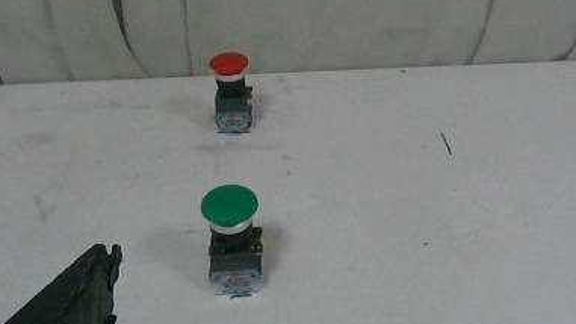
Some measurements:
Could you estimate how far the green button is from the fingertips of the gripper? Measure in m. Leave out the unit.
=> 0.324
